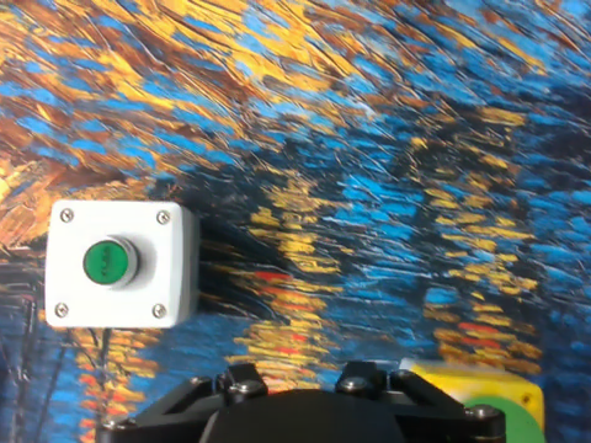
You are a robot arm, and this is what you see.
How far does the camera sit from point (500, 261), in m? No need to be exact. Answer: about 0.40 meters
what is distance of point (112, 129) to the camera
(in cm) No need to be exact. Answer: about 40 centimeters
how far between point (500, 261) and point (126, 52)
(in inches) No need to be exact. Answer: about 12 inches
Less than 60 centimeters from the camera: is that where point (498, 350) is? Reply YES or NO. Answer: YES
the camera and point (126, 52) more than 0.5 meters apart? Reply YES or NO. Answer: NO
